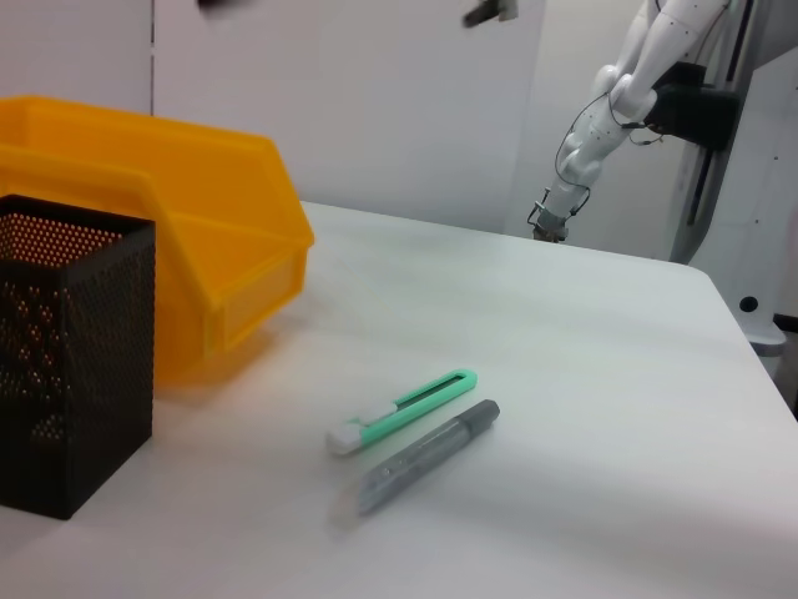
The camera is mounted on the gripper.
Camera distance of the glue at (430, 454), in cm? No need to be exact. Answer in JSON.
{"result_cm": 37}

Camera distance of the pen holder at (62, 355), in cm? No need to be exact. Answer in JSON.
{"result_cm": 28}

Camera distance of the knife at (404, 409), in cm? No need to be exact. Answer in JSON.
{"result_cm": 40}

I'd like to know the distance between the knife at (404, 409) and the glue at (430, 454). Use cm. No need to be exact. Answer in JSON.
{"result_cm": 4}

